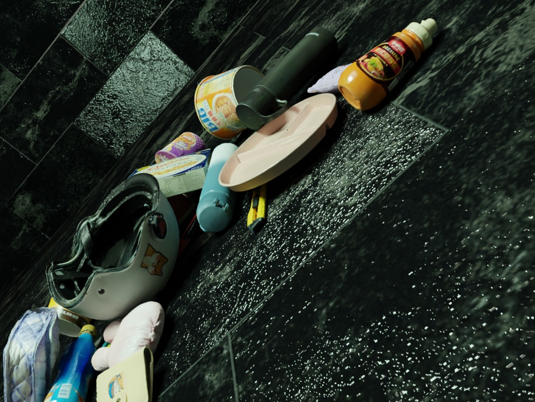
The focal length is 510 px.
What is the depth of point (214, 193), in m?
0.889
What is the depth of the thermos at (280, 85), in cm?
95.3
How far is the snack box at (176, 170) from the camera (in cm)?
107.1
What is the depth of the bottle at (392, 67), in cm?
69.6
